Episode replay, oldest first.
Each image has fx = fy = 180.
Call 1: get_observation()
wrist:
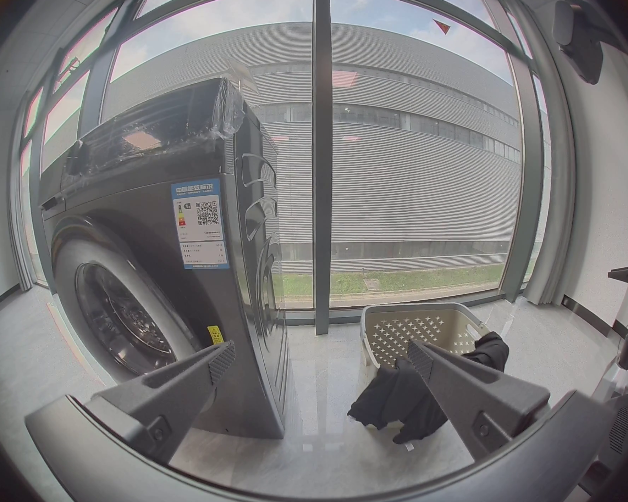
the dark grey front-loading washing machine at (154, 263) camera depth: 210 millimetres.
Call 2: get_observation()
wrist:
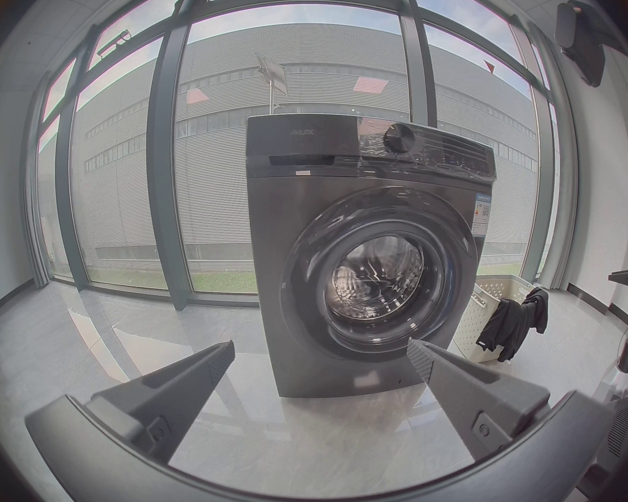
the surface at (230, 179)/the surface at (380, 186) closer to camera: The surface at (380, 186).
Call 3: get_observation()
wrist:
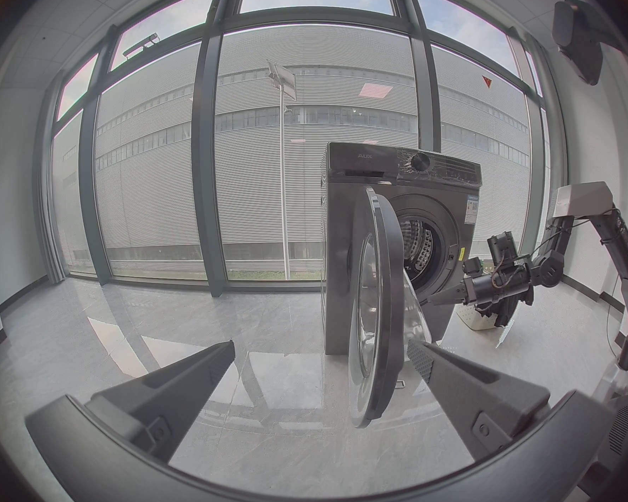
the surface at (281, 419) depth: 472 millimetres.
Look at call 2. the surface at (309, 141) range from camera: 299 millimetres.
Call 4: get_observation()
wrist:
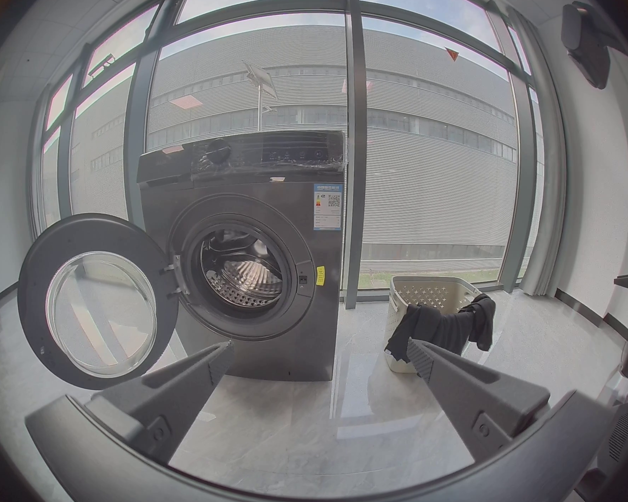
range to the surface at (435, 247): 1138 millimetres.
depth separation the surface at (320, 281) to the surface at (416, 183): 530 millimetres.
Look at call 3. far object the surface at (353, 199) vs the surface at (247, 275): The surface at (247, 275).
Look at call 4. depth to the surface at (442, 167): 965 millimetres.
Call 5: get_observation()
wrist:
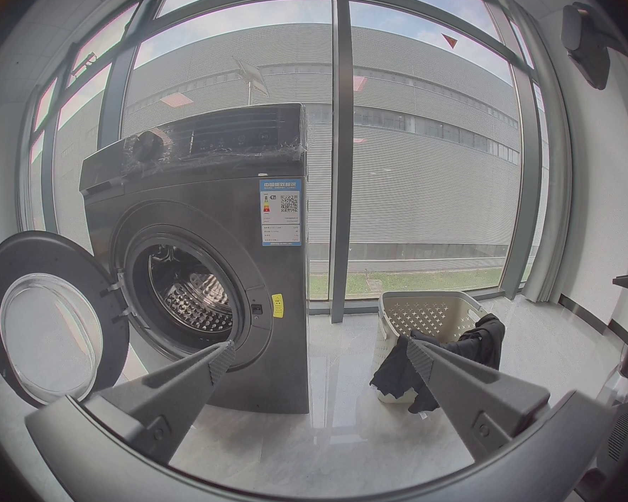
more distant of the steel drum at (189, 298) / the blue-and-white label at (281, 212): The steel drum.
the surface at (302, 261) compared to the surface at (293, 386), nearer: The surface at (302, 261).
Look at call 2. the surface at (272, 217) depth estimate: 349 millimetres.
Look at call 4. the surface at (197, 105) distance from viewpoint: 852 millimetres.
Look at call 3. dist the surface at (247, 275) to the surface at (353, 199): 1067 millimetres.
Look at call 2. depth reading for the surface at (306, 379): 502 millimetres.
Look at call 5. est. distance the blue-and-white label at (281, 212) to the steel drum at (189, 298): 400 millimetres.
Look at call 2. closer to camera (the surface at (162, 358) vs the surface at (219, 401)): The surface at (219, 401).
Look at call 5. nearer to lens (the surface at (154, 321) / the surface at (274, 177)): The surface at (274, 177).
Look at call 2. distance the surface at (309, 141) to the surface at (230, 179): 806 millimetres.
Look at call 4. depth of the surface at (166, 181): 389 millimetres.
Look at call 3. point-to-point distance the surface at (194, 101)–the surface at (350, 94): 980 millimetres.
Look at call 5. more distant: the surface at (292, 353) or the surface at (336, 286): The surface at (336, 286).
